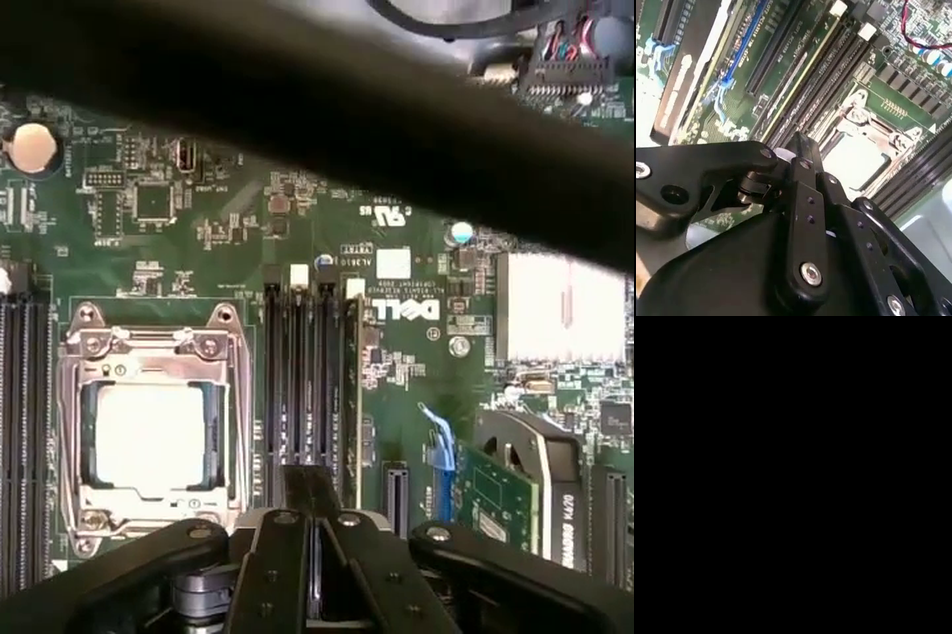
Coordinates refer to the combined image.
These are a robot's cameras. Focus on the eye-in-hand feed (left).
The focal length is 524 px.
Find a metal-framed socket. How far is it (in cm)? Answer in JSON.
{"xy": [153, 349], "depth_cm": 20.3}
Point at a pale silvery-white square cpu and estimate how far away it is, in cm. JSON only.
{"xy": [148, 442], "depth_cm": 20.2}
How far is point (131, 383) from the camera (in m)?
0.202
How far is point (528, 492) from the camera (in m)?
0.137
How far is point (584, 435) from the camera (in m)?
0.204
